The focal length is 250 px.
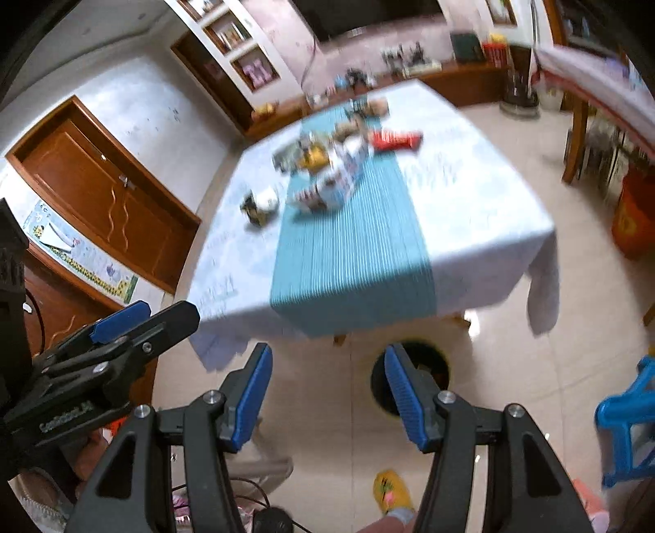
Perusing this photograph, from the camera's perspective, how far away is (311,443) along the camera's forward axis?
2.720 ft

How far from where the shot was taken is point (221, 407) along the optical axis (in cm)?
6.9

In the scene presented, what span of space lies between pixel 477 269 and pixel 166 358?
6.310ft

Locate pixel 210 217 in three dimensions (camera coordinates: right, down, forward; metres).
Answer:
(-1.162, -0.638, 2.211)

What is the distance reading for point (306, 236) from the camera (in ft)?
1.28

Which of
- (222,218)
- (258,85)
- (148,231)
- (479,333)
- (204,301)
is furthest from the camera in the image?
(148,231)

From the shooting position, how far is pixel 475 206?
0.918 ft

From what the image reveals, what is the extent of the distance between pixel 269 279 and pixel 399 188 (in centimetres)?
24.5

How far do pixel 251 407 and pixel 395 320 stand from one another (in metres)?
0.33

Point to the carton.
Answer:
(332, 185)

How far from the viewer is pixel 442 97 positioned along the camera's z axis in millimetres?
1368

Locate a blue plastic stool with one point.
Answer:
(626,427)

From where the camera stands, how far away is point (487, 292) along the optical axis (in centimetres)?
30.8

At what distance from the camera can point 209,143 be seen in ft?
8.45

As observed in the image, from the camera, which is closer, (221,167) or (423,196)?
(423,196)

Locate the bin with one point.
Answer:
[434, 361]

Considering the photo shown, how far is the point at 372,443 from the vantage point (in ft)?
2.42

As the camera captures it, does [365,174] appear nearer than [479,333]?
Yes

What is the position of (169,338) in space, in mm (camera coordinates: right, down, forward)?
(-79, 28, 104)

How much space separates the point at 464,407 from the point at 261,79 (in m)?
2.35
